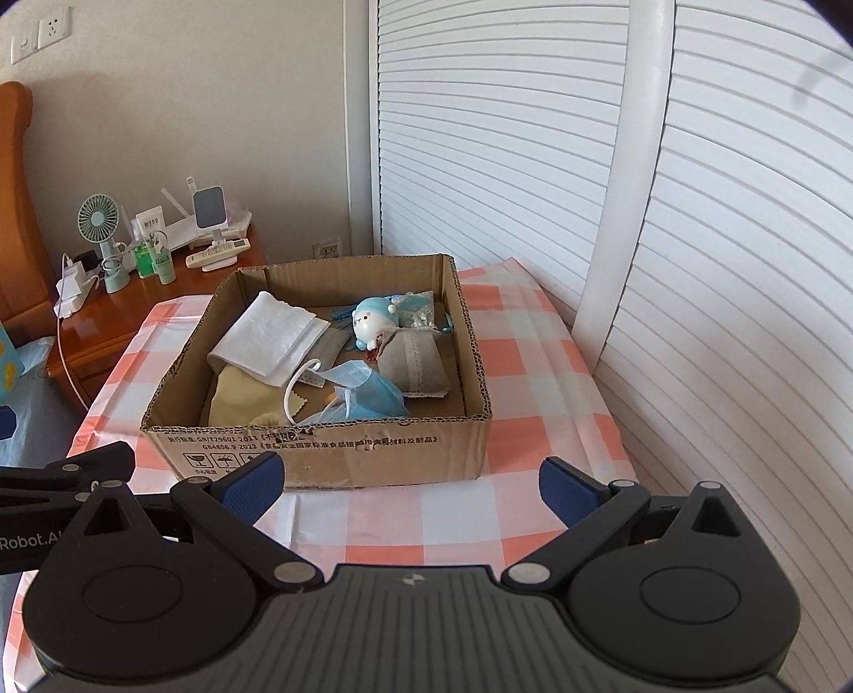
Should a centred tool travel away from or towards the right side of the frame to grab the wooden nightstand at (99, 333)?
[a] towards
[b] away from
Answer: b
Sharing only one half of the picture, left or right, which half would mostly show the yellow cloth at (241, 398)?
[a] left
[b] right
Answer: a
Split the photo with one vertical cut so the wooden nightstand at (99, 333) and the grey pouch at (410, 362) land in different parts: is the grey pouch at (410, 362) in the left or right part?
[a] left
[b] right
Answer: b
